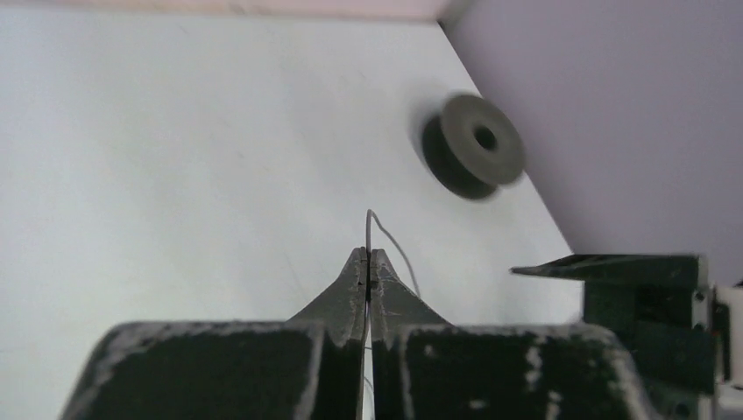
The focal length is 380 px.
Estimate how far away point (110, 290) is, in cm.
38.3
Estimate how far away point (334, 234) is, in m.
0.534
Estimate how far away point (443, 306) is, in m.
0.573
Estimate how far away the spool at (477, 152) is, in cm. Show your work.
True span ≈ 17.0 cm
Edge pixels: (439, 114), (508, 183)
Span in the image = √((508 − 439)² + (183 − 114)²) = 98 px
Distance = focal length × true span ÷ span in the image = 380 × 17.0 ÷ 98 = 65.9 cm
